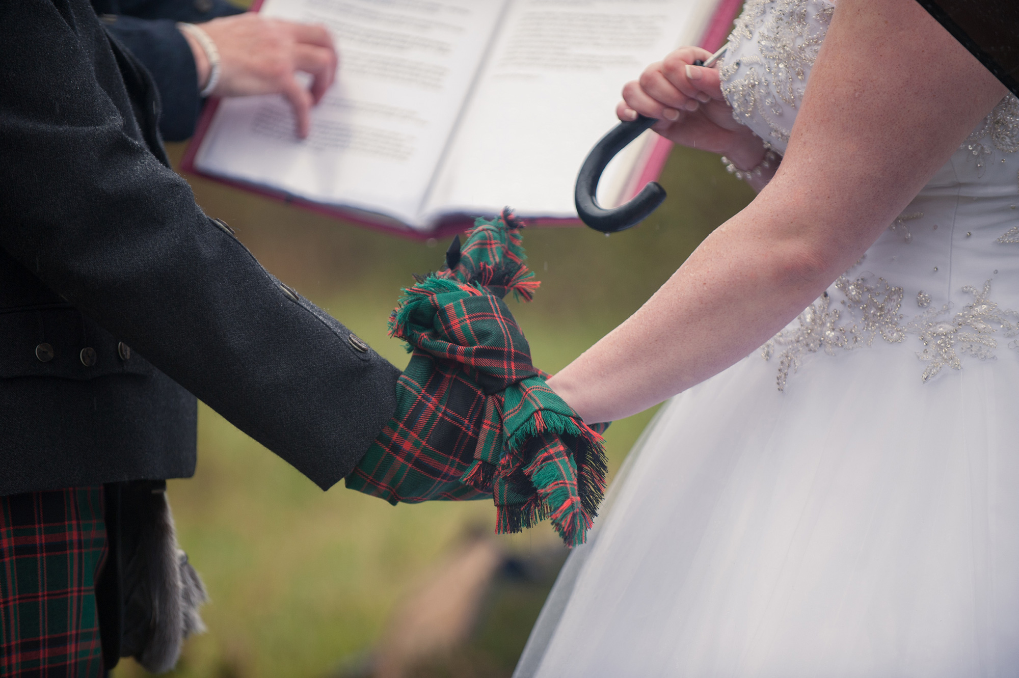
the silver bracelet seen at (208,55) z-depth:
959mm
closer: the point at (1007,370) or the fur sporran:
the point at (1007,370)
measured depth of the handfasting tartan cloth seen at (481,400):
658mm
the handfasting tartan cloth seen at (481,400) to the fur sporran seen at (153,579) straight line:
314mm
